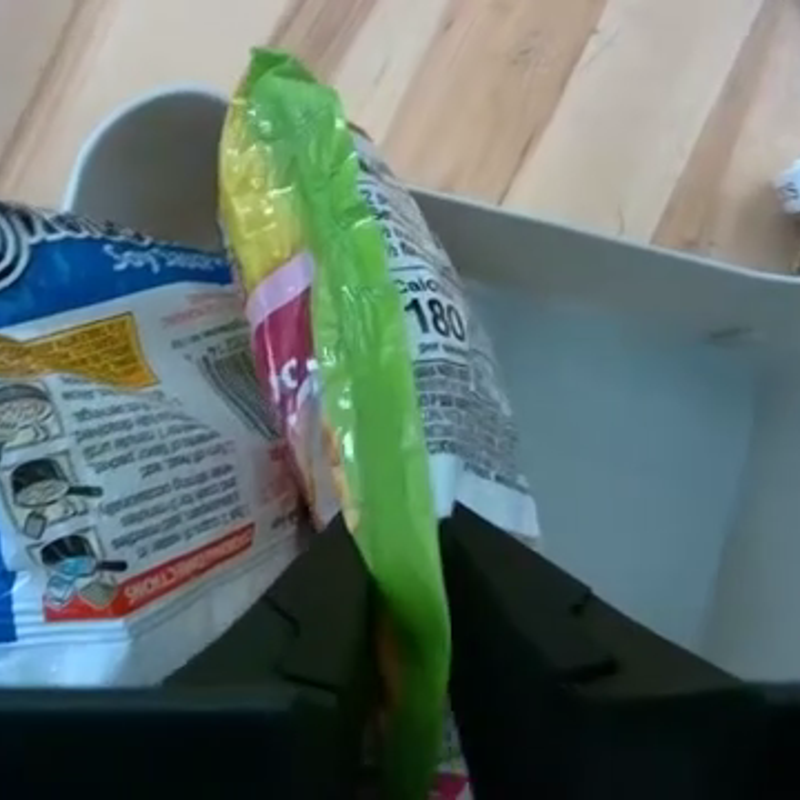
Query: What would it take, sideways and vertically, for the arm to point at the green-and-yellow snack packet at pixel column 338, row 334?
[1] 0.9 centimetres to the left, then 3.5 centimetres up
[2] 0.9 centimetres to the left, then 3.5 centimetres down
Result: 1
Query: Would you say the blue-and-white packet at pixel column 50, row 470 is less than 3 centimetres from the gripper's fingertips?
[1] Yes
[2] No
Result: 2
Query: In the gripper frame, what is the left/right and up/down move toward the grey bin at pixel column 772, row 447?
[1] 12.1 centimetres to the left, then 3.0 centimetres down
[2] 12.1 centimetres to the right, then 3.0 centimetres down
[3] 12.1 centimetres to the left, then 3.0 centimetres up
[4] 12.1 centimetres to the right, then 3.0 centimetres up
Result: 2
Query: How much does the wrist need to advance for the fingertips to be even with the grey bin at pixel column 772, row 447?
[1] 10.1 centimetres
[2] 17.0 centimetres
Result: 1
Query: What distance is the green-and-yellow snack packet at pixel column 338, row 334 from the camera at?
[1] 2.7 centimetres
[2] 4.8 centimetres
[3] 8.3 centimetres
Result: 3
